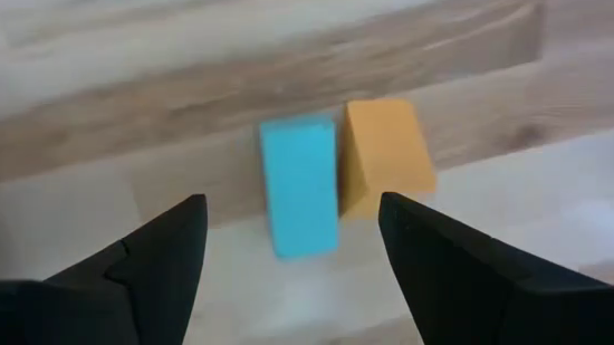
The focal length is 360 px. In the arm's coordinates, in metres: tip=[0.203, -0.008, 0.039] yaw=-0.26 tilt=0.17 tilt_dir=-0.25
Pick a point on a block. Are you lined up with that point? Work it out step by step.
Block: at (297, 139)
Spot straight below the gripper: (270, 165)
Error right in the picture ≈ 0.011 m
Error up in the picture ≈ 0.011 m
Picture right, in the arm's axes = (cos(yaw), sin(yaw)) = (cos(-0.26), sin(-0.26)) = (0.966, -0.257)
Picture up, in the arm's axes = (-sin(yaw), cos(yaw)) = (0.257, 0.966)
Move = error right * picture right + error up * picture up = 0.011 * (0.966, -0.257) + 0.011 * (0.257, 0.966) = (0.013, 0.008) m
Goal = tip + move = (0.203, -0.008) + (0.013, 0.008) = (0.216, 0.000) m
Distance to move = sqrt(0.013^2 + 0.008^2) = 0.015 m
Lined up (within 0.02 m)? 0.015 < 0.02, so yes
